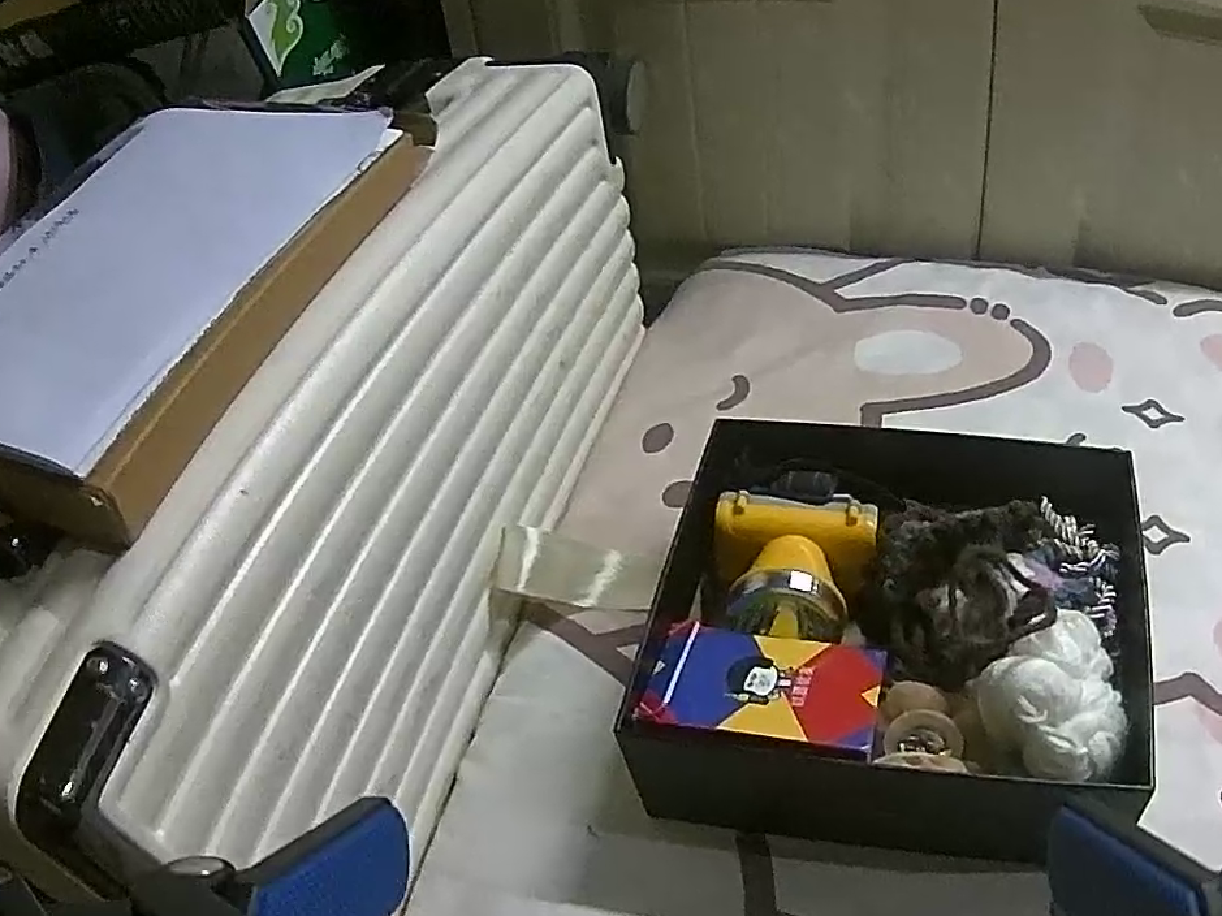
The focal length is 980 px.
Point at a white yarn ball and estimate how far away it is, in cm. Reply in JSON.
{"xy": [1057, 704], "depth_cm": 33.4}
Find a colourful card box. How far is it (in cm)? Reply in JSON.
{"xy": [761, 700], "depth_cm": 37.2}
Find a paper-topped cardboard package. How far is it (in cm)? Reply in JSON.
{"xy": [120, 310], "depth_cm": 27.6}
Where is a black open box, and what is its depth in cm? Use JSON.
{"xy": [867, 809], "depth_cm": 36.1}
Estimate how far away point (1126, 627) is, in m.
0.373
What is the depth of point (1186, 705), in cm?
40.6
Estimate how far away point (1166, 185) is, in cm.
57.3
